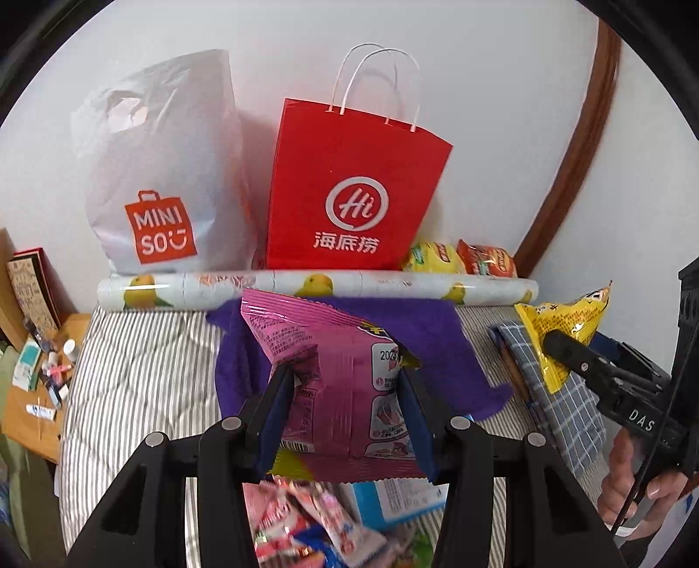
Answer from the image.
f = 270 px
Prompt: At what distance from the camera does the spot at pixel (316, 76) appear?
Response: It's 0.287 m away.

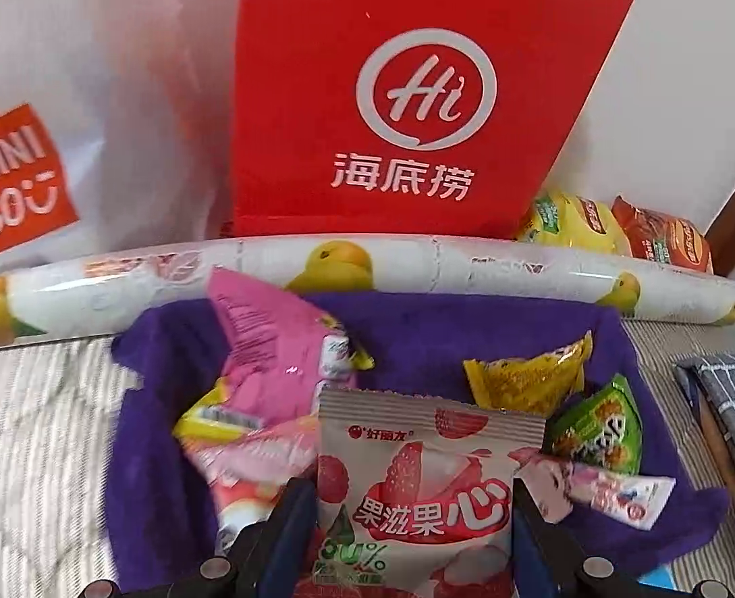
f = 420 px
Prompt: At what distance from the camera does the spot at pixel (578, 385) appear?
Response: It's 0.247 m away.

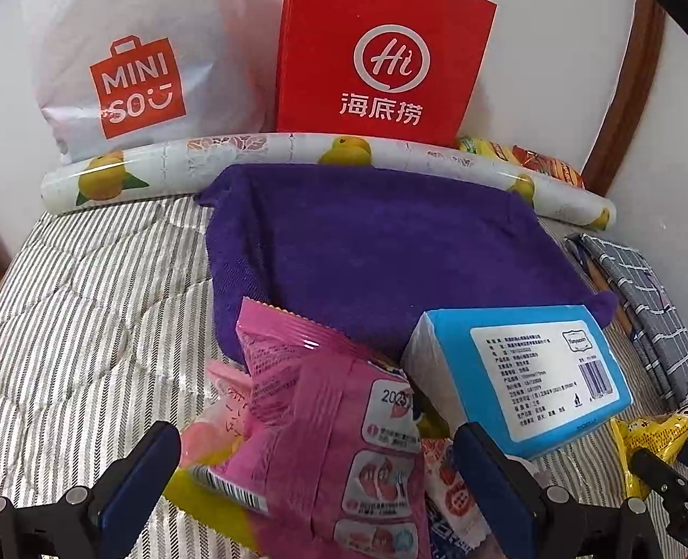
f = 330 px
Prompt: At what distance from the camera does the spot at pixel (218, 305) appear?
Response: It's 0.169 m away.

